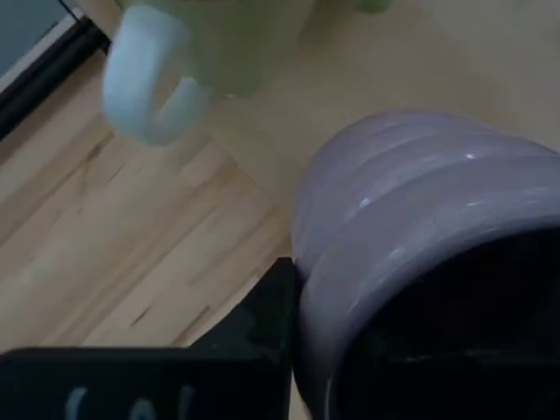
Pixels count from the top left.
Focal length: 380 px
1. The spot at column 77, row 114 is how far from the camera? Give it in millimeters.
~342 millimeters.
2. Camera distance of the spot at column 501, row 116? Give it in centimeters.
~23.0 centimeters.
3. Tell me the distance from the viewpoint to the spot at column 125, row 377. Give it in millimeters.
~34 millimeters.
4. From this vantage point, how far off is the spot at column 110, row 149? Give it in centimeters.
~34.5 centimeters.
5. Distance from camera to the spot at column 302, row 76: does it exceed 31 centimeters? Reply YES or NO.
NO.
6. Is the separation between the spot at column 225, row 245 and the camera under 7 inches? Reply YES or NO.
NO.
